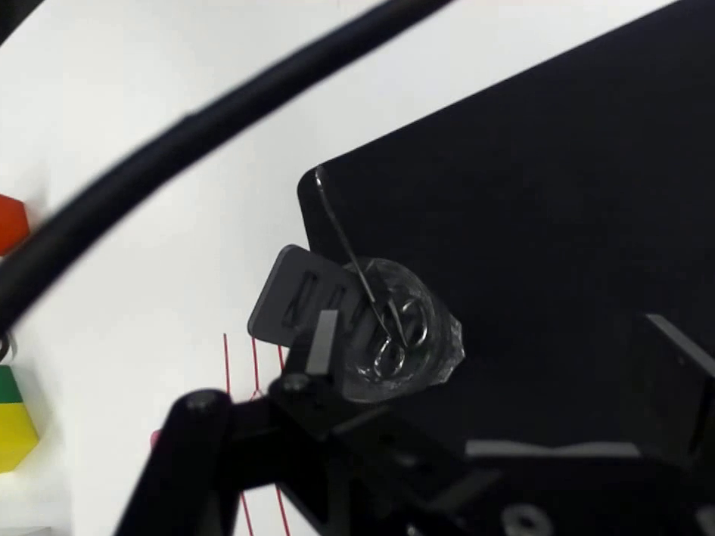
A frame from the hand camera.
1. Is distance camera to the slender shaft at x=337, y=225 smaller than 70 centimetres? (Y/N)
Y
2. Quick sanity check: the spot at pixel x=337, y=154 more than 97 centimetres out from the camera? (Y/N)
N
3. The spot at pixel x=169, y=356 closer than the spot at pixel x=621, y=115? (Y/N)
N
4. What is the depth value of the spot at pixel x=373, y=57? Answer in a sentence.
The spot at pixel x=373, y=57 has a depth from the camera of 47.1 centimetres.
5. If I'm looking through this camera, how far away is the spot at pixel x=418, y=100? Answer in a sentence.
The camera is separated from the spot at pixel x=418, y=100 by 44.1 centimetres.
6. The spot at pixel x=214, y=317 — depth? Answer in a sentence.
The distance from the camera to the spot at pixel x=214, y=317 comes out to 47.6 centimetres.
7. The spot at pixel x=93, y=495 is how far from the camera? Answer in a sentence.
The distance from the camera to the spot at pixel x=93, y=495 comes out to 48.9 centimetres.
